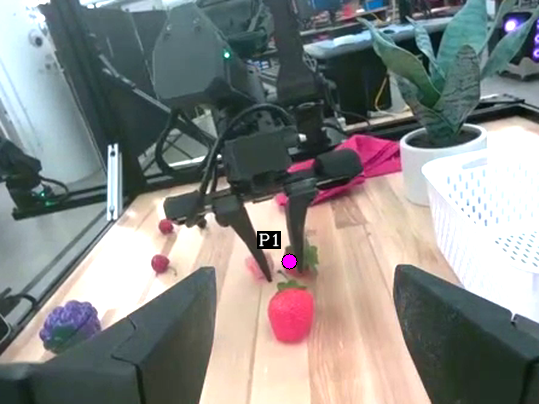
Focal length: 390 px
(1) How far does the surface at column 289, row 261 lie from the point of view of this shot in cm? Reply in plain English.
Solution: Depth: 40.7 centimetres.
